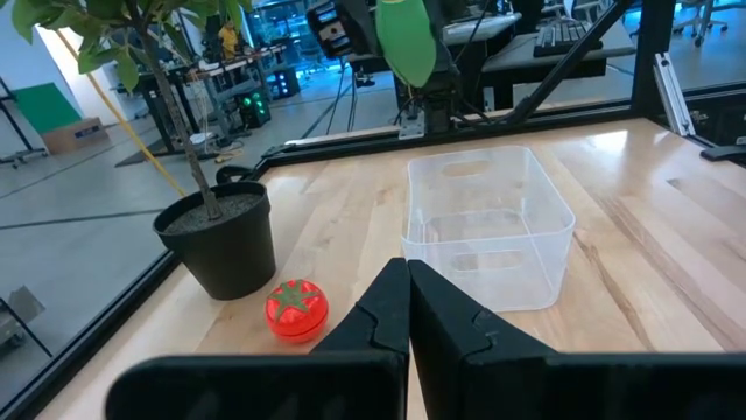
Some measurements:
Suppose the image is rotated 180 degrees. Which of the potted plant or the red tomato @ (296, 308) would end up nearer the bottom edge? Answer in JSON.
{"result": "the potted plant"}
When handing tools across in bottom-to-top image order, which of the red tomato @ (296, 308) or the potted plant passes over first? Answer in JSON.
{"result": "the red tomato"}
